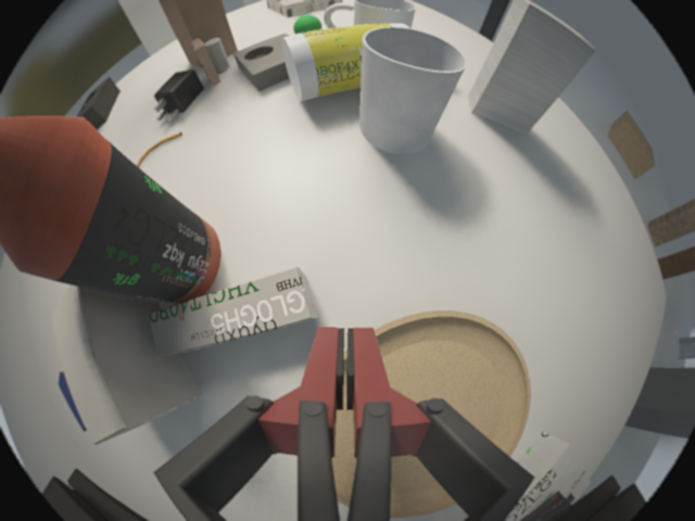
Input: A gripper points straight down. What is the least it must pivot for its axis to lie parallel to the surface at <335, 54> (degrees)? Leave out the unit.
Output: 38
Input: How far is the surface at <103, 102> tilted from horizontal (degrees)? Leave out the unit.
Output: 90
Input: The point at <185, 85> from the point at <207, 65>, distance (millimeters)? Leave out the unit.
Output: 35
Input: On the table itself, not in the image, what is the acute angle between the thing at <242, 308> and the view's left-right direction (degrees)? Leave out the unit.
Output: 18
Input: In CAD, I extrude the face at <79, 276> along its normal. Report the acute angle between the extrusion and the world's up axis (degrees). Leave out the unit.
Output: 90
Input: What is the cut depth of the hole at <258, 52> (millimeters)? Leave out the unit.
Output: 12
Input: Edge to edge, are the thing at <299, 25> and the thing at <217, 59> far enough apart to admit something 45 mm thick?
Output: yep
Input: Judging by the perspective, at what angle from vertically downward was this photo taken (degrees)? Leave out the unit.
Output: 13
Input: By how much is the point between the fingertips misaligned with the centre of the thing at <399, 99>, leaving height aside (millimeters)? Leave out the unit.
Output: 174
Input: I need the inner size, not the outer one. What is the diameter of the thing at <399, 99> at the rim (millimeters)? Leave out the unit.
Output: 65
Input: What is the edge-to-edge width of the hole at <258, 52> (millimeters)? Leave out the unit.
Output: 36
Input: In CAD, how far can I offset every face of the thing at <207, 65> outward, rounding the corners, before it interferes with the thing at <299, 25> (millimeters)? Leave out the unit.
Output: 116
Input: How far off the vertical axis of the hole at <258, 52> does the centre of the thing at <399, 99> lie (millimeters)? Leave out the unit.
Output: 185
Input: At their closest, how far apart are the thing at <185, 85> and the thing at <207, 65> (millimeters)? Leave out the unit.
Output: 10
